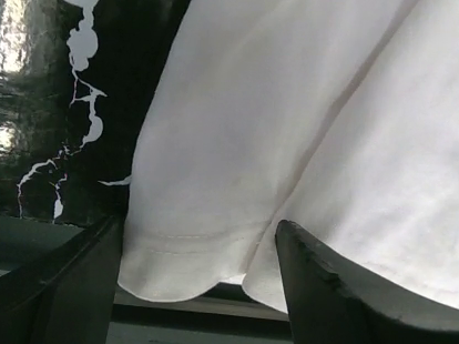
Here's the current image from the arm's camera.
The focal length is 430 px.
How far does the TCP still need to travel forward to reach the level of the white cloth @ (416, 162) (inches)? 0.7
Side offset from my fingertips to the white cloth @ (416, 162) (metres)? right by 0.075
